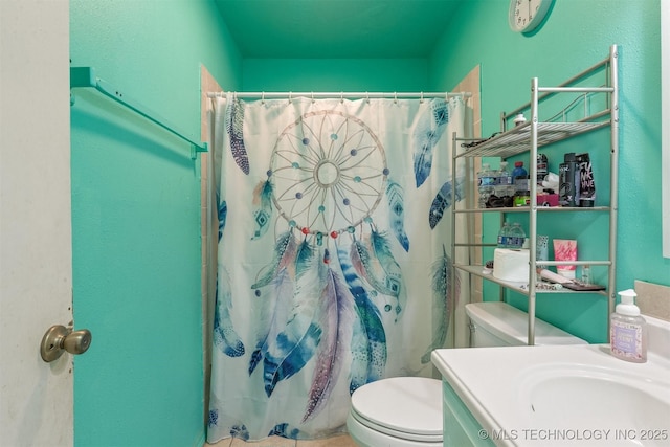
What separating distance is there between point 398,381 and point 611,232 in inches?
36.4

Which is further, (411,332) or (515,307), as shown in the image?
(411,332)

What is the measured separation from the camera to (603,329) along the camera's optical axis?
2.83 feet

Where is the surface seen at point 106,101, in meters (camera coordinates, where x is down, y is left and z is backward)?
(-0.33, 0.61, -0.85)

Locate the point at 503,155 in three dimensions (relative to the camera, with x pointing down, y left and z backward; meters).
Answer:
(-0.27, -0.68, -1.28)

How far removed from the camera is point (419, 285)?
161 cm

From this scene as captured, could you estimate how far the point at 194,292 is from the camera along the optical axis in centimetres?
146

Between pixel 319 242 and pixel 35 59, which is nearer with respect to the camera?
pixel 35 59

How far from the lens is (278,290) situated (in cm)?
158

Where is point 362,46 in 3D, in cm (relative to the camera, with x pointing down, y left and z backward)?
(-121, -19, -217)

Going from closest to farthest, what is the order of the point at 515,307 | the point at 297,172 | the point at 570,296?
1. the point at 570,296
2. the point at 515,307
3. the point at 297,172

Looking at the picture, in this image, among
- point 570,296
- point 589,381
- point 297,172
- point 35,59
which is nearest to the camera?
point 35,59

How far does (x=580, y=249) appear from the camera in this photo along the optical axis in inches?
36.7

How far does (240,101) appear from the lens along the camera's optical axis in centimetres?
160

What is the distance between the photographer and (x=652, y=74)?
0.73 meters

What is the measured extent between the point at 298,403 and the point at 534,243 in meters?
1.35

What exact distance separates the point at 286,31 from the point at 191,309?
67.7 inches

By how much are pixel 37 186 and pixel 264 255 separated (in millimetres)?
1133

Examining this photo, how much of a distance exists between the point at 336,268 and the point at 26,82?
4.19 feet

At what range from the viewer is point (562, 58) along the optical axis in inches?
39.0

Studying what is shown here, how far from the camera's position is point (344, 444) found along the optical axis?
5.11ft

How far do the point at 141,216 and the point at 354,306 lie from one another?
1.01 meters

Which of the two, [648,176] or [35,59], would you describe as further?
[648,176]
